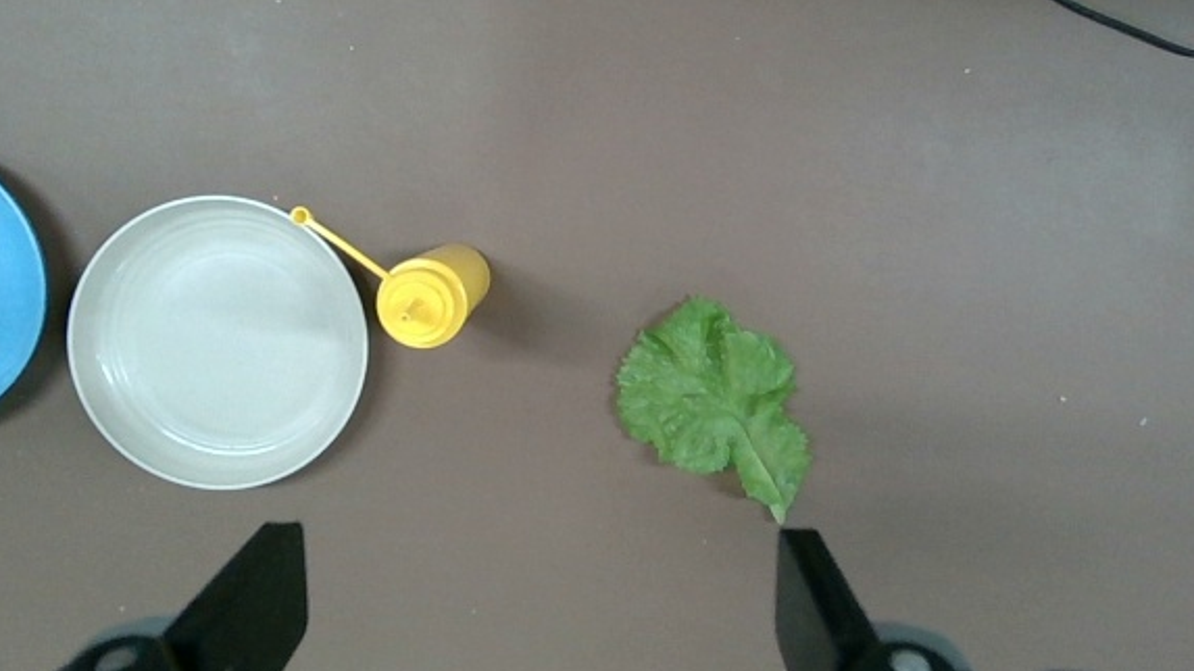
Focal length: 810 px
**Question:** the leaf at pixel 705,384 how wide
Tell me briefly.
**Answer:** Roughly 145 mm.

